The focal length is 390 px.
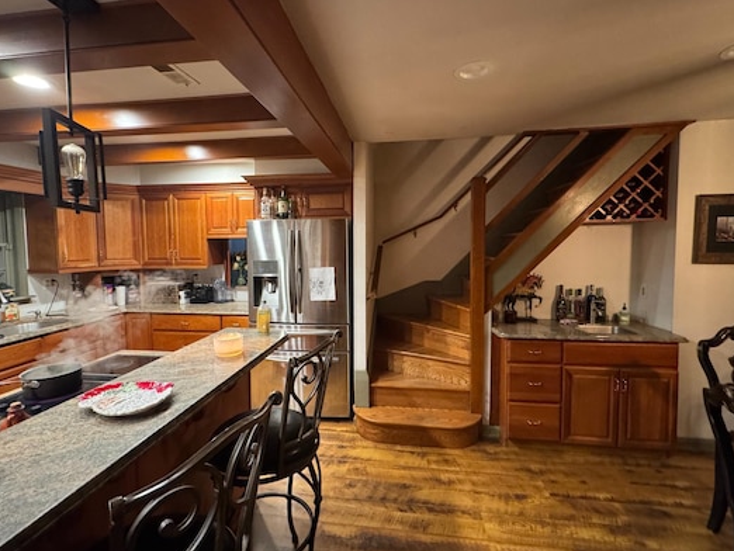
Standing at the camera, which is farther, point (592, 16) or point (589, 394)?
point (589, 394)

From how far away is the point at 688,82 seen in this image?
6.93ft

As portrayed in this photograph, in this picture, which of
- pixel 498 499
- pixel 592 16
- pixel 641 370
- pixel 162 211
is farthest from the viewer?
pixel 162 211

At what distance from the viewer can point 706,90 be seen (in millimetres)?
2231

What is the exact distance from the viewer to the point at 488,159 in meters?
4.23

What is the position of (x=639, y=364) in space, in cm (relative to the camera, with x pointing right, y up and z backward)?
(194, -63, -286)

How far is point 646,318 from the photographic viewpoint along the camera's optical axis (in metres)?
3.30

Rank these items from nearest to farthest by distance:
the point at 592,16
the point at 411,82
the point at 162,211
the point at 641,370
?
the point at 592,16, the point at 411,82, the point at 641,370, the point at 162,211

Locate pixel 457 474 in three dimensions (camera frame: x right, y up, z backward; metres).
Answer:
(0.61, -1.34, -2.68)

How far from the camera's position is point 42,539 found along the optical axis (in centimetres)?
104

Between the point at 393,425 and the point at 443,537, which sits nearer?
the point at 443,537

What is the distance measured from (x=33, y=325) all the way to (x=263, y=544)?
2.77 meters

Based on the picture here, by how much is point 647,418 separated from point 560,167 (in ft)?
7.52

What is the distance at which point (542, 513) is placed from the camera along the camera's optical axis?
7.54 feet

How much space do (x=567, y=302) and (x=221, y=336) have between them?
2994mm

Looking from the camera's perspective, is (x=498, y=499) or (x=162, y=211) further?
(x=162, y=211)

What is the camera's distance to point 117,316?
3773 millimetres

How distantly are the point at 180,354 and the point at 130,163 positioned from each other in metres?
2.38

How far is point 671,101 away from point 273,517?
3.42 meters

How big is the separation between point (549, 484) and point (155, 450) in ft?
7.73

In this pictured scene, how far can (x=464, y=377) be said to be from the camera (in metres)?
3.31

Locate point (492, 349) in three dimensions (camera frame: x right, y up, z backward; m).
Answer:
(0.98, -0.58, -3.11)

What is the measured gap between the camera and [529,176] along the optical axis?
4080mm
